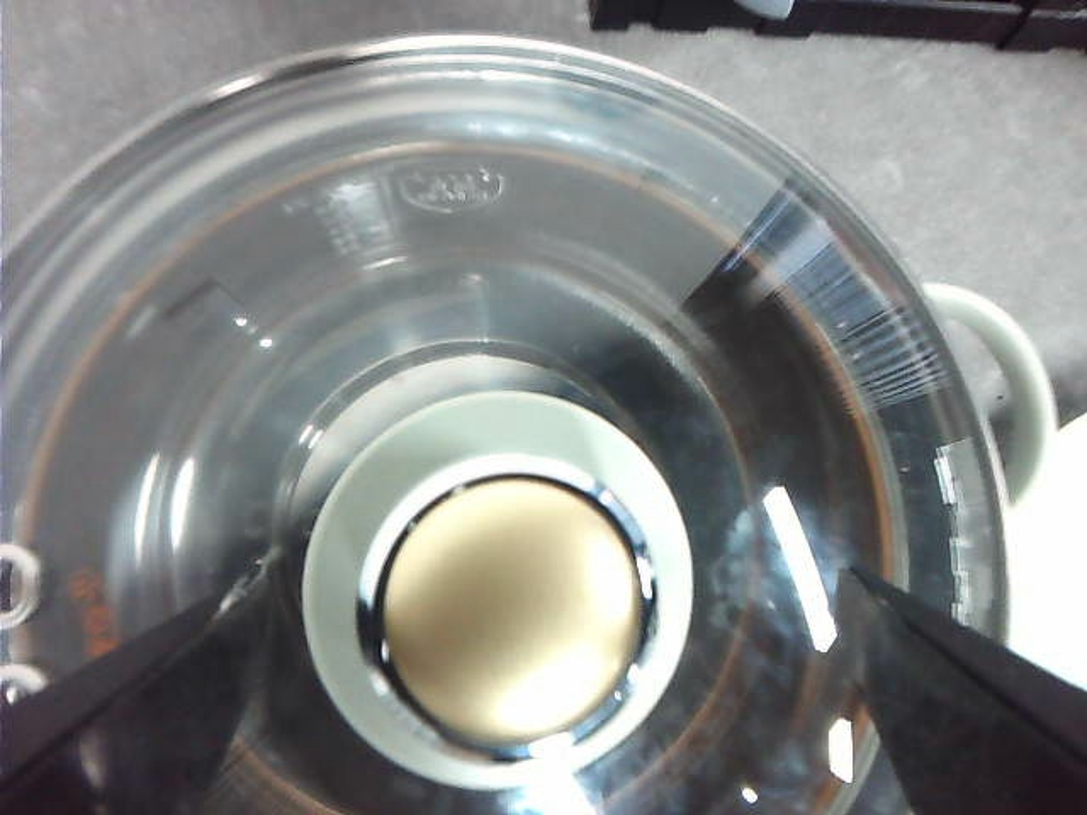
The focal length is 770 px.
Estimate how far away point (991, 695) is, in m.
0.09
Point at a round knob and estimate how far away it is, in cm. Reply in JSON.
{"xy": [512, 603], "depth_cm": 11.6}
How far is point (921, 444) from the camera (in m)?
0.19
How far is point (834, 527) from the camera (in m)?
0.21
